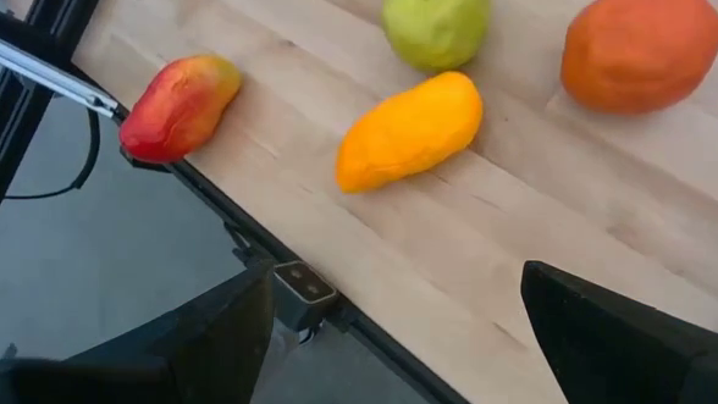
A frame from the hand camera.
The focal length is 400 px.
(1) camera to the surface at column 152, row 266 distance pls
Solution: 157.1 cm
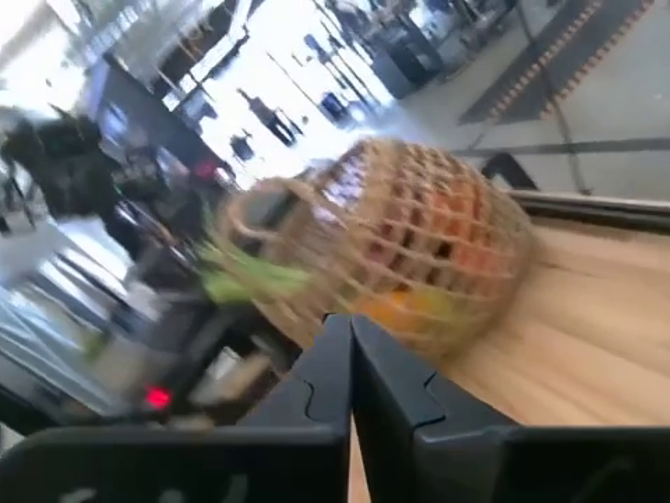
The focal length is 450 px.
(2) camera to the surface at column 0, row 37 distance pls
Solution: 332.3 cm
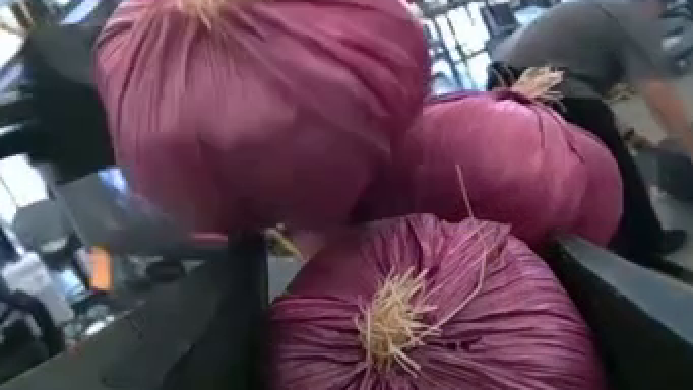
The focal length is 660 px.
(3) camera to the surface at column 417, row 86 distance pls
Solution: 10.3 cm
